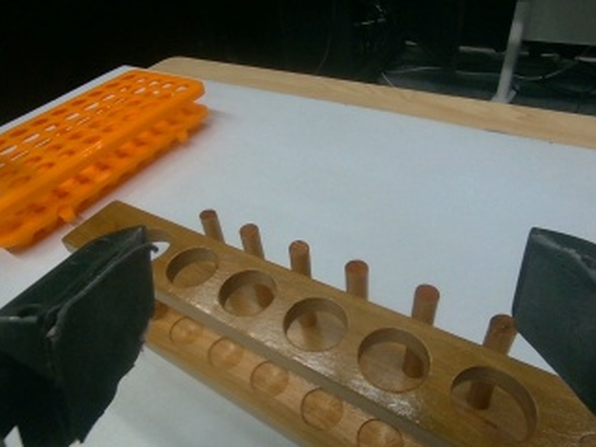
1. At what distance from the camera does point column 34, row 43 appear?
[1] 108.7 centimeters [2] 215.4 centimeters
1
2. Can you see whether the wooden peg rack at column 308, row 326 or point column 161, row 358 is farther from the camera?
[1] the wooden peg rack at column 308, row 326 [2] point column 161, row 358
2
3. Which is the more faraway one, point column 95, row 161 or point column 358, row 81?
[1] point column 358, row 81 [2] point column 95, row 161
1
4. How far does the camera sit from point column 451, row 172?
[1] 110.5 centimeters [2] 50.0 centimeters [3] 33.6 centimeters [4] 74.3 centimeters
3
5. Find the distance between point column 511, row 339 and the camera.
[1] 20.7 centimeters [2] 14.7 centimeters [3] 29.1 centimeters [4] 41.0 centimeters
2
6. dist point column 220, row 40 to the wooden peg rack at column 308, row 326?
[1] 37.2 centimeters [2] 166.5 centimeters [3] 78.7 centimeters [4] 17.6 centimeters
2
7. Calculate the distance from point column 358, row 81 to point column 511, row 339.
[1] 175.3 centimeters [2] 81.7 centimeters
1
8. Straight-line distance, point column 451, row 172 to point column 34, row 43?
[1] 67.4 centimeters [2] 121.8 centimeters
2
